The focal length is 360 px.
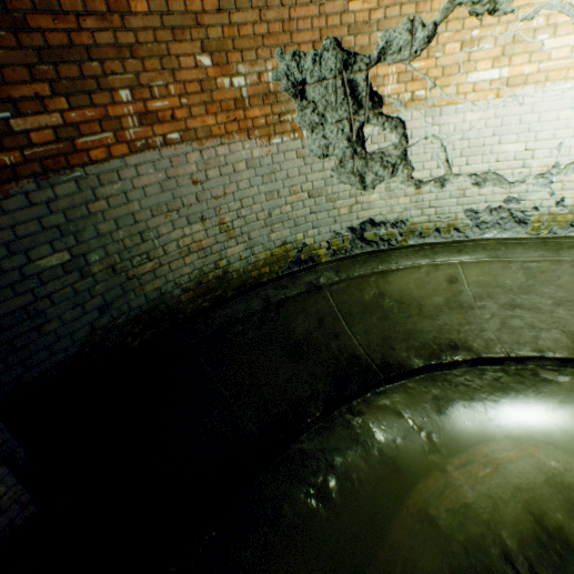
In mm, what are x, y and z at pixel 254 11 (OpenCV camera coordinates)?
(-267, -2352, 3011)

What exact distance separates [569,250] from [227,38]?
4.26m

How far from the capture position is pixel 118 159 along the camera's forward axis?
115 inches

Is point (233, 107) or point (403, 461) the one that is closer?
point (403, 461)

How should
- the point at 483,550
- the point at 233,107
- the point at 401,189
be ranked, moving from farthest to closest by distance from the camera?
the point at 401,189 > the point at 233,107 > the point at 483,550

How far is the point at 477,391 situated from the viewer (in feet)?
10.5

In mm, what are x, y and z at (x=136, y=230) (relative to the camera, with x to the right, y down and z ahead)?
(-1321, -503, 3186)

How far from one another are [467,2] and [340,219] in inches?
91.7

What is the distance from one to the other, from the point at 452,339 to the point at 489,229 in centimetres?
157

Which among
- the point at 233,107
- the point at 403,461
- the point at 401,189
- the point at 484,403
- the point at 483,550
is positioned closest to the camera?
the point at 483,550

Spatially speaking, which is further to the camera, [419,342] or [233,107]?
[419,342]

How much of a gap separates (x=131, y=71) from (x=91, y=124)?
0.52 m

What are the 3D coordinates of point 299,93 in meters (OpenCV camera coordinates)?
(0.13, -1.93, 3.51)

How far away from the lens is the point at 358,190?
4.12 meters

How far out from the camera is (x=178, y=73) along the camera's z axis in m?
2.98

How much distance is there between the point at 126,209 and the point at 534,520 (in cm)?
377

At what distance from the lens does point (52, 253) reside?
9.05 feet

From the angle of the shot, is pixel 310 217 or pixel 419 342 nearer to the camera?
pixel 419 342

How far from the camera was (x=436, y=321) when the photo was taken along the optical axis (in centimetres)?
390

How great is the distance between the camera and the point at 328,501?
260 centimetres

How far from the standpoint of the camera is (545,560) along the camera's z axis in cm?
207

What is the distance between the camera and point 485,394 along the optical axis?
3.16 meters

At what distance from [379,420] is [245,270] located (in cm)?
209
